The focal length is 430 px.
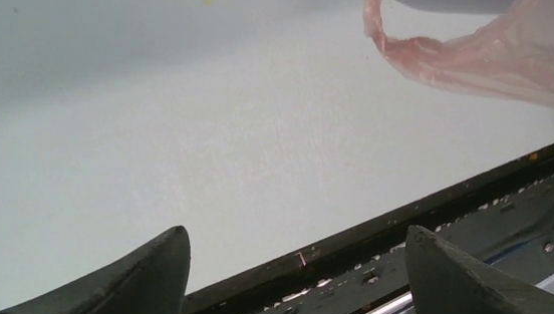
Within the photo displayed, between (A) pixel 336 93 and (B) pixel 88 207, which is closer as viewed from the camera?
(B) pixel 88 207

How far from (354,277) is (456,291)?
23.4cm

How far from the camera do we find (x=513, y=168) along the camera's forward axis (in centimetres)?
37.7

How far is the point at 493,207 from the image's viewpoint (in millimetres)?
372

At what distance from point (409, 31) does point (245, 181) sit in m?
0.152

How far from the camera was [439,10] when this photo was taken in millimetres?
304

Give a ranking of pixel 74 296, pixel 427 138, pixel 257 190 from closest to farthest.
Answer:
pixel 74 296 < pixel 257 190 < pixel 427 138

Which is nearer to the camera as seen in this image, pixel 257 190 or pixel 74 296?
pixel 74 296

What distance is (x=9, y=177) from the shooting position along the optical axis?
8.64 inches

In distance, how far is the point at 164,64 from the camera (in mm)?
237

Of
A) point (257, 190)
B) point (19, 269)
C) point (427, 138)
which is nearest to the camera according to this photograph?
point (19, 269)

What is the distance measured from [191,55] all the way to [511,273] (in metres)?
0.355

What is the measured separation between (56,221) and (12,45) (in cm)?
8.9

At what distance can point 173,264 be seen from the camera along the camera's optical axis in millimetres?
131

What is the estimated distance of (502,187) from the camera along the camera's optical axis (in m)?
0.375

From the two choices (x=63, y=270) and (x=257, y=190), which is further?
(x=257, y=190)

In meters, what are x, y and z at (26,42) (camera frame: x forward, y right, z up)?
(0.210, -0.116, 0.053)

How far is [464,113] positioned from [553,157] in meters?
0.142

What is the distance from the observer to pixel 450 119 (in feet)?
1.082

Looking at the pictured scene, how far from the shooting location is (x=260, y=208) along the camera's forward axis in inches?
11.02

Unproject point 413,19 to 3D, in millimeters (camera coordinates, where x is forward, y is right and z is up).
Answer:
(295, 94, 94)

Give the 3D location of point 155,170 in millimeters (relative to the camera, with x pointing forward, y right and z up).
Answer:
(247, -68, -8)

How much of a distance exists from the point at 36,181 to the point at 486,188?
0.339 meters
